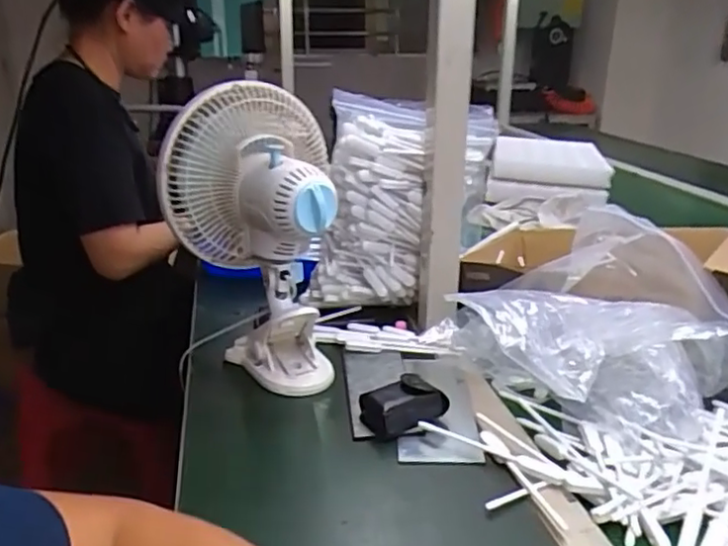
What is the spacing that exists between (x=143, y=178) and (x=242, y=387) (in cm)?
52.2

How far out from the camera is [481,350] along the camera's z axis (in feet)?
2.470

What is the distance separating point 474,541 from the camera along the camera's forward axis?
1.668 feet

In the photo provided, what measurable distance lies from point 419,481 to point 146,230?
0.688m

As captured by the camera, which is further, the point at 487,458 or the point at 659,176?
the point at 659,176

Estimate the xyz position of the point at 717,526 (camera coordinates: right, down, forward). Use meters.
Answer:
(0.280, 0.201, 0.511)

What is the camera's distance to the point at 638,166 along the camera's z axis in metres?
1.811

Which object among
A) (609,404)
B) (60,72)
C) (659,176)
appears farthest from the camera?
(659,176)

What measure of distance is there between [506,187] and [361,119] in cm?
75.0

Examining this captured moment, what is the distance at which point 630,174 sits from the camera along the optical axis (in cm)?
175.5

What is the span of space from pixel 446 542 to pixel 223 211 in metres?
0.397

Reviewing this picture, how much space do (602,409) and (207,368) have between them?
44.2cm

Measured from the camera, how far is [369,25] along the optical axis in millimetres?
2758

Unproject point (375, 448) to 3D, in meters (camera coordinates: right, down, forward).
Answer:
(0.011, 0.167, 0.615)

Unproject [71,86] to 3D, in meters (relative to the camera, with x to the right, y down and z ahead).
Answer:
(-0.486, -0.310, 1.073)

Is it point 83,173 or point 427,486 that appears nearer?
point 427,486

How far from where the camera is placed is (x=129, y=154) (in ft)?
3.570

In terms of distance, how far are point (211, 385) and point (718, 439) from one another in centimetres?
52.4

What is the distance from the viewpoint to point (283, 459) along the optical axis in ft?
2.064

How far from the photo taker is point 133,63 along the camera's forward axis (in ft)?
3.686

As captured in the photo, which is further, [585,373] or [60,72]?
[60,72]

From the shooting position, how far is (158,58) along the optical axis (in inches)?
43.52

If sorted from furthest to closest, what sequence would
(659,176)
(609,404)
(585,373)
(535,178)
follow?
(659,176)
(535,178)
(609,404)
(585,373)
